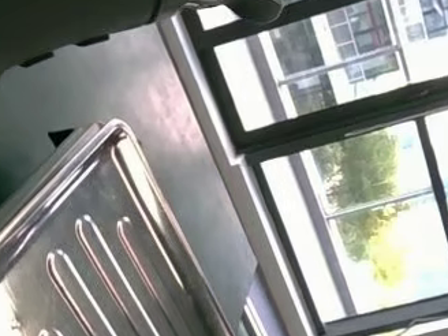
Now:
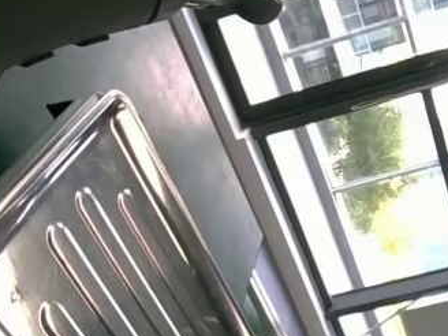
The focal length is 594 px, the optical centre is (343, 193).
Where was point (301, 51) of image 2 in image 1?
[296, 78]
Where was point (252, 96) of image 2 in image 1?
[247, 122]
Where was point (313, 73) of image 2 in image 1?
[307, 99]
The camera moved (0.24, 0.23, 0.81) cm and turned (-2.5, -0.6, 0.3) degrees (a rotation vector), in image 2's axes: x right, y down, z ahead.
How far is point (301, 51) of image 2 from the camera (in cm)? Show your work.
In image 1: (296, 78)
Lens distortion: small
With the camera's turn undone = (296, 78) rotated by (2.5, 0.6, -0.3) degrees = (301, 51)
Shift in x = 301 - 301 = 0 px, too small to triangulate
Depth by eye ≈ 295.2 cm
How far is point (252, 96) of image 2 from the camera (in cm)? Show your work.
In image 1: (247, 122)
Lens distortion: small
With the camera's turn undone = (247, 122) rotated by (2.5, 0.6, -0.3) degrees = (252, 96)
Shift in x = 252 - 252 = 0 px, too small to triangulate
Depth by eye ≈ 305.6 cm
